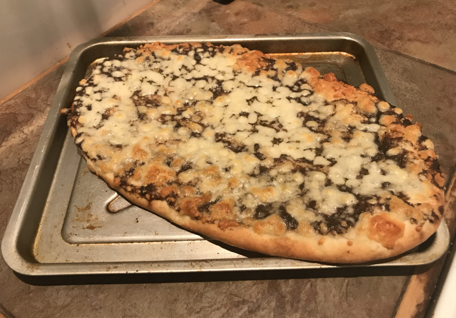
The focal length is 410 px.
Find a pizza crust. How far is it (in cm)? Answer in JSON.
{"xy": [281, 224], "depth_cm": 34.7}
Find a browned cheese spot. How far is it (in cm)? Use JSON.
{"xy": [385, 230], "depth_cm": 33.6}
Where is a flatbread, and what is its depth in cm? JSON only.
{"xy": [259, 152], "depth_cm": 39.5}
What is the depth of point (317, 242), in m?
0.340
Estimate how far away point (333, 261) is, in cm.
34.3
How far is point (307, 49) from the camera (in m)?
0.542
